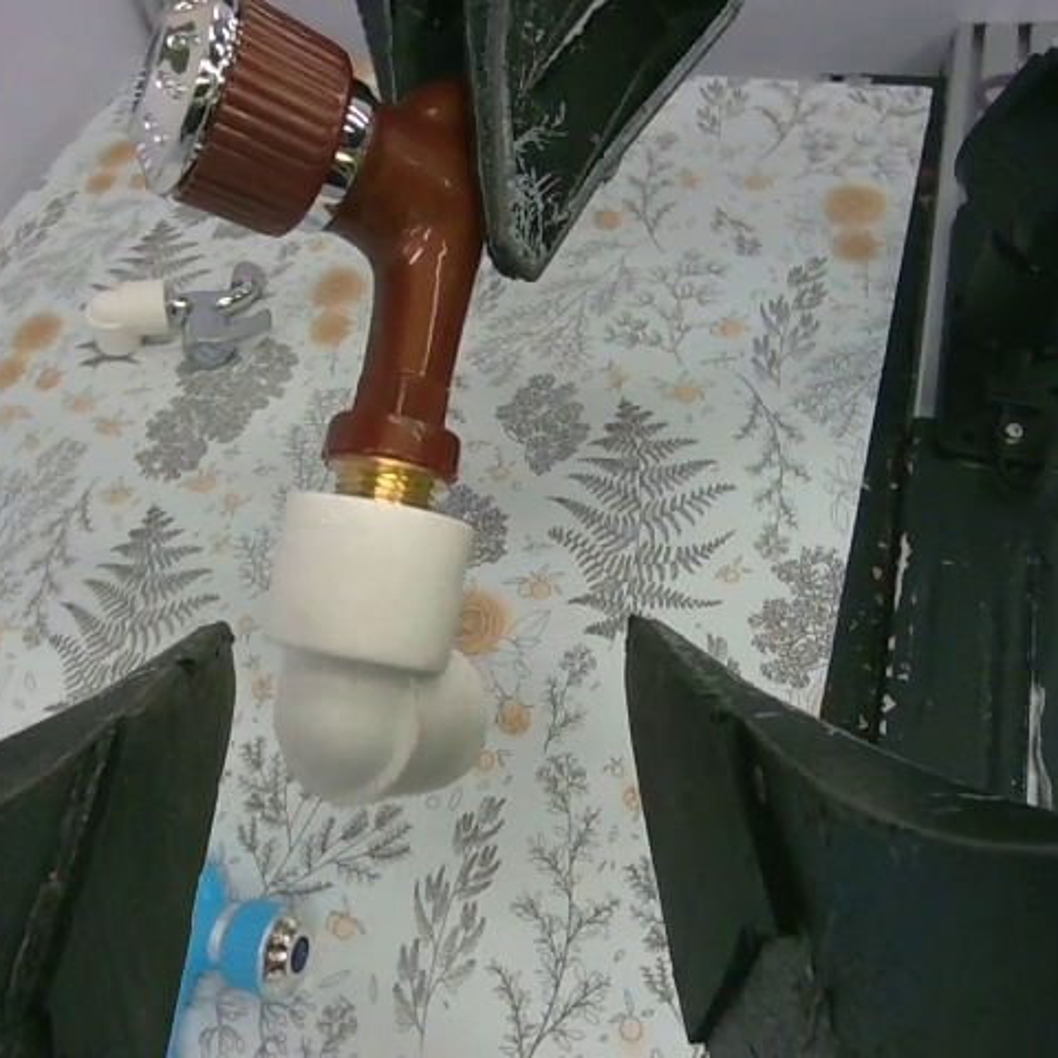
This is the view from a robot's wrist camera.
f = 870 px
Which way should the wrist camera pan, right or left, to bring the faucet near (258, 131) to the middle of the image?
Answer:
left
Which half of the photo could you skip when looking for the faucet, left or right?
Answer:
right
